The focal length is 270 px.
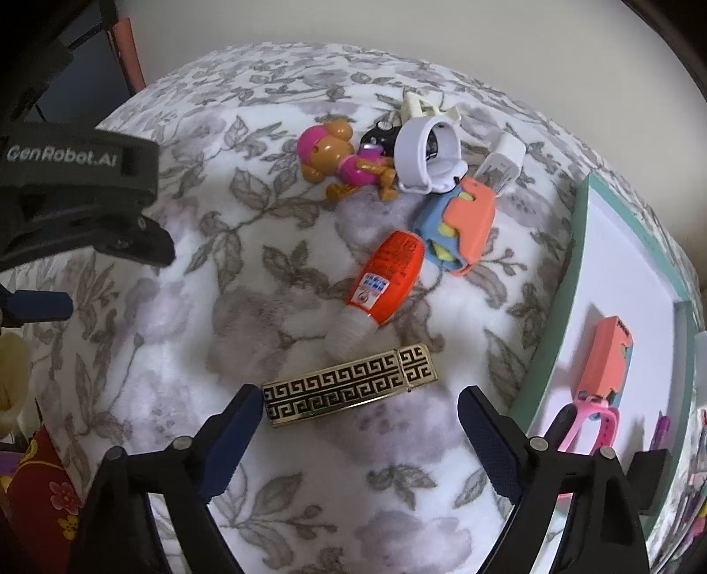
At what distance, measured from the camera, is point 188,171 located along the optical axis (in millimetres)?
184

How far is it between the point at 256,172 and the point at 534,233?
22.1cm

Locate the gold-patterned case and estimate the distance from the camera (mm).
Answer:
(349,385), 119 mm

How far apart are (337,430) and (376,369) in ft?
0.118

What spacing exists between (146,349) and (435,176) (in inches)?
8.29

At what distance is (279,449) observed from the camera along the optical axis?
0.388 ft

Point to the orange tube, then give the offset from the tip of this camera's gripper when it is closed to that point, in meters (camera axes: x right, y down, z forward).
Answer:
(389, 275), offset (0.014, -0.054, 0.003)

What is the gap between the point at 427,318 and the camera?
0.479ft

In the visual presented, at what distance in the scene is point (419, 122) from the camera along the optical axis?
0.435ft

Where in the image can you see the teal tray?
(561, 305)

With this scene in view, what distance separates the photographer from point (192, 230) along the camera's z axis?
161 mm

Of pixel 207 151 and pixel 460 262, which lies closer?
pixel 460 262

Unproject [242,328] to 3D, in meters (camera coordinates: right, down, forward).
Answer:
(-0.063, 0.010, 0.139)

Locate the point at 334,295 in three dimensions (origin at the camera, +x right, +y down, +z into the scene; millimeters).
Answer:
(-13, -9, 148)

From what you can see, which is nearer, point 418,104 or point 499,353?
point 499,353

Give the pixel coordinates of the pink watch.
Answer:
[592, 426]

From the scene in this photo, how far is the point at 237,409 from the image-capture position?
0.287ft

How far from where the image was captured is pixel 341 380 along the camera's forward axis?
0.120m

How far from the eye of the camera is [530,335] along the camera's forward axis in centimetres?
14.5

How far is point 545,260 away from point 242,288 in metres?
0.208

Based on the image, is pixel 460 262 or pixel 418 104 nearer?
pixel 460 262
